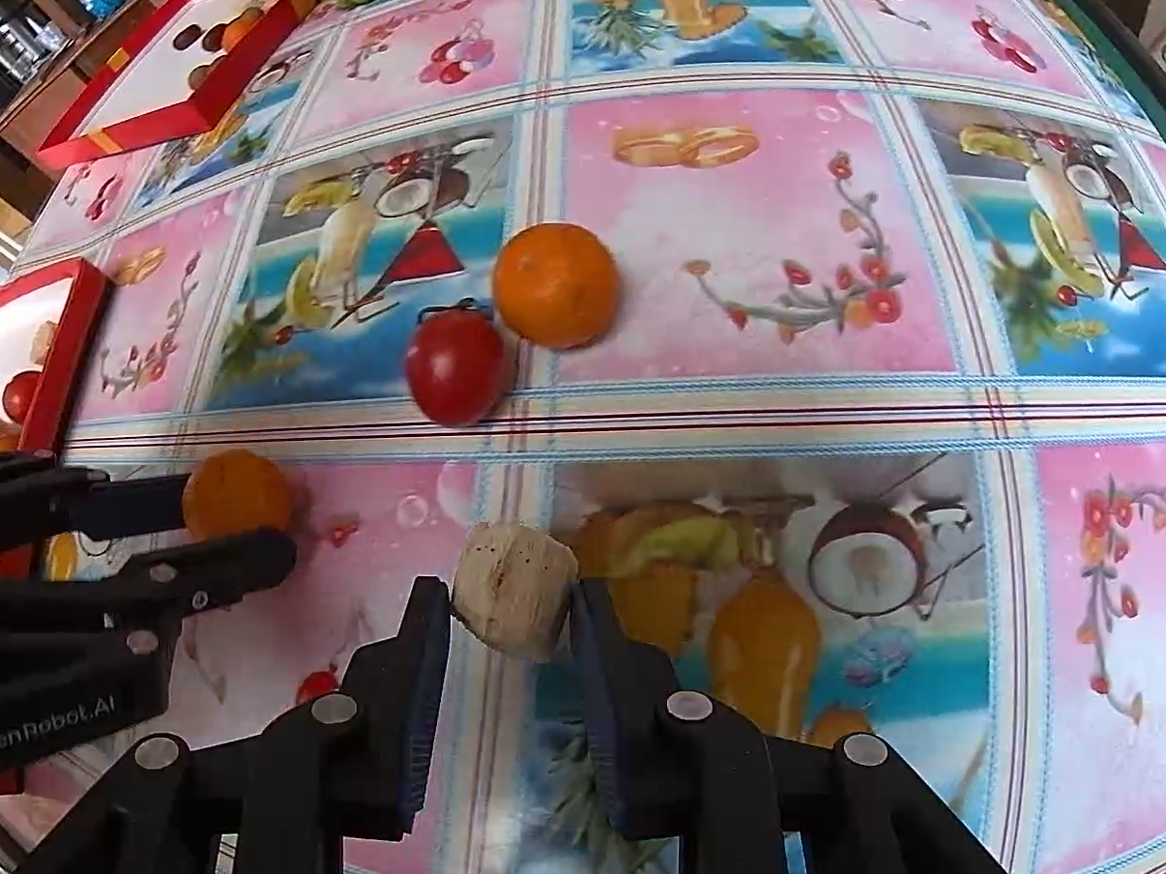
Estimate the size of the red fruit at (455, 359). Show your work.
True size ≈ 3.3 cm
Opposite edges: (455, 308), (455, 426)
Apparent size = 426 - 308 = 118 px
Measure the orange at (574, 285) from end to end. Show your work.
True size ≈ 3.6 cm
Opposite edges: (493, 285), (620, 285)
Apparent size = 620 - 493 = 127 px
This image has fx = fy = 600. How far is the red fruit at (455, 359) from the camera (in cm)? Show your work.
Distance = focal length · true size / apparent size = 600 · 3.3 / 118 = 16.8 cm
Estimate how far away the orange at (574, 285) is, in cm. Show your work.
Distance = focal length · true size / apparent size = 600 · 3.6 / 127 = 17.0 cm
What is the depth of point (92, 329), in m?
0.270
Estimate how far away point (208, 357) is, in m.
0.229
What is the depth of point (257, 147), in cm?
28.1
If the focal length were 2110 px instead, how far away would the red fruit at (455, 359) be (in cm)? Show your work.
Distance = focal length · true size / apparent size = 2110 · 3.3 / 118 = 59.0 cm
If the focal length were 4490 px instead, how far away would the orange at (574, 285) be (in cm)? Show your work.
Distance = focal length · true size / apparent size = 4490 · 3.6 / 127 = 127.3 cm
